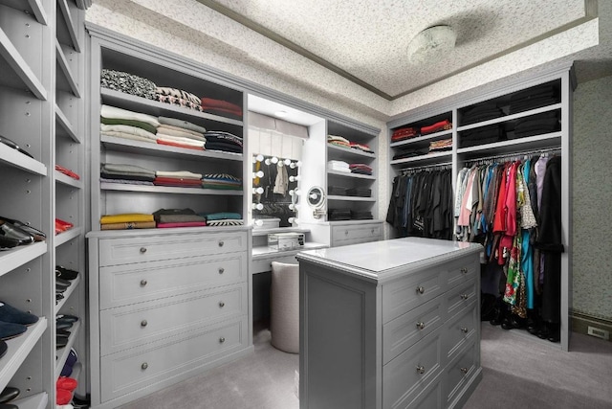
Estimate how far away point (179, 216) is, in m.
1.863
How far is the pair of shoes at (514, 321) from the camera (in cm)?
252.3
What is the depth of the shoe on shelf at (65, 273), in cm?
139.4
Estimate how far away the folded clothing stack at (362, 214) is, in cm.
335.9
